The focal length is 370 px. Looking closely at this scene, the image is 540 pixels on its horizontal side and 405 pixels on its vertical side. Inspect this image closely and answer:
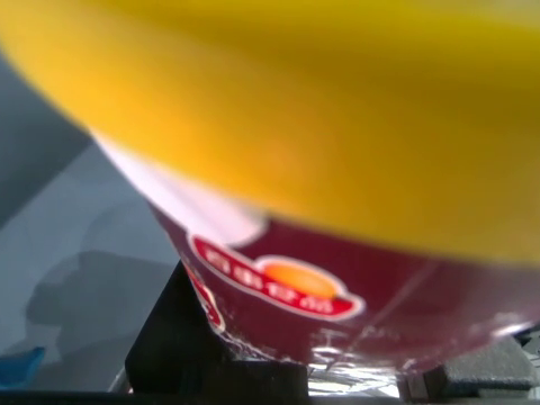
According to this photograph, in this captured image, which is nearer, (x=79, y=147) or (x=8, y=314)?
(x=8, y=314)

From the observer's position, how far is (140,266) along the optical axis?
0.867ft

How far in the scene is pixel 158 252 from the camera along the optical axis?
27.4 cm

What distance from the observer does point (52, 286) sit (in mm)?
242

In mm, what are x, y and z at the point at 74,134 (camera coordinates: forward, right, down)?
(323, -170, -59)

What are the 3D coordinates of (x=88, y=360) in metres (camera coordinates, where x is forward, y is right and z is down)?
(0.221, -0.109, 0.095)

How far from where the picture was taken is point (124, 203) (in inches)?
11.54

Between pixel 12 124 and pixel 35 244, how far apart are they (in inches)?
4.86

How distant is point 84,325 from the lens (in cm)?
23.2

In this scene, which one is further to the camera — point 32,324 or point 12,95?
point 12,95

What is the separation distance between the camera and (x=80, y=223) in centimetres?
27.3

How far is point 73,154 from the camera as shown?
30.9 centimetres

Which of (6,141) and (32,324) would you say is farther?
(6,141)

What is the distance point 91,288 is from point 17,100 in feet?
0.650

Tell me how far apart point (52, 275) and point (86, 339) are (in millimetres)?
52

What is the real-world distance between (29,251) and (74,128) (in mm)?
123

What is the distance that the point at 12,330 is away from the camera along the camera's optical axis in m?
0.222

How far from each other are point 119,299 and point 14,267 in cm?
7.3

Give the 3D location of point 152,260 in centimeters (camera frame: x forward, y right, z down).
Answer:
(26.9, -8.5, 4.2)

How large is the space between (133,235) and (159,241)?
0.063 feet

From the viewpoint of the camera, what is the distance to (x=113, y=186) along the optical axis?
0.300 m
